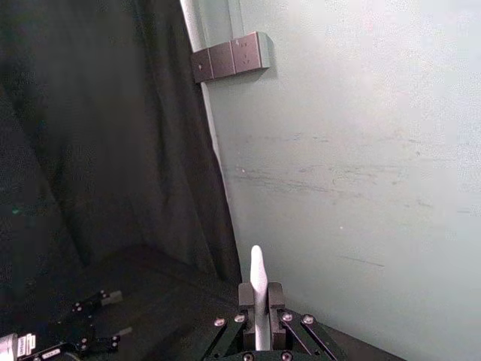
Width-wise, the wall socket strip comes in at 9 cm.
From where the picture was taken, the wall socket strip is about 80 cm away.
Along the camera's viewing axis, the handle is 15 cm out.
